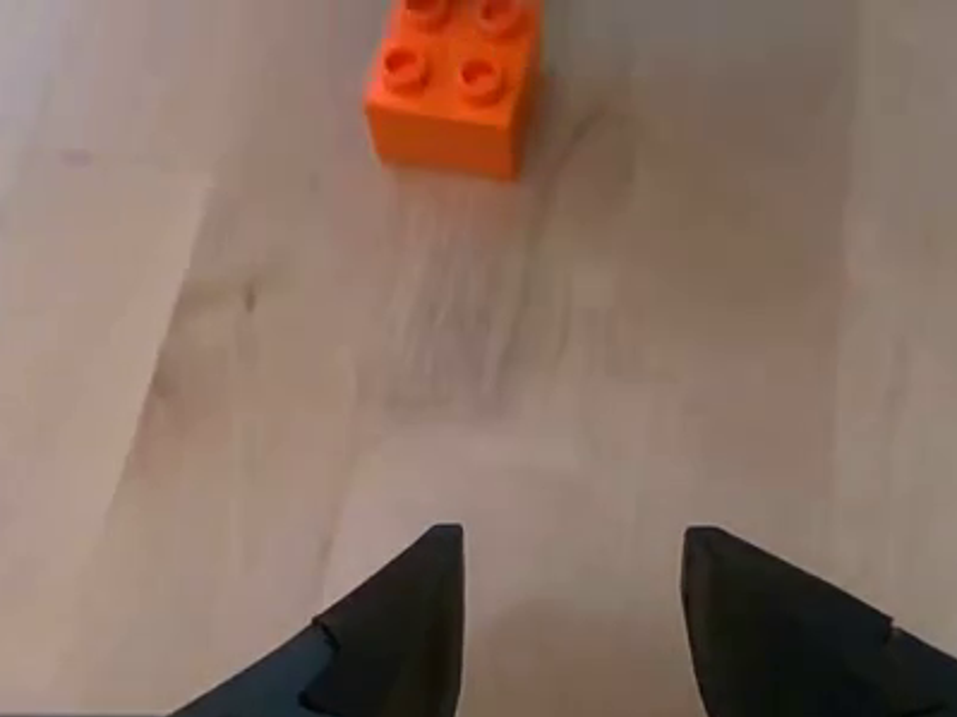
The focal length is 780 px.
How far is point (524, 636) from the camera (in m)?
0.145
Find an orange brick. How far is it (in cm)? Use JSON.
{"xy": [456, 63], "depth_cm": 15.8}
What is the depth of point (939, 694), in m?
0.062
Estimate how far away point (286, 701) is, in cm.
6.2
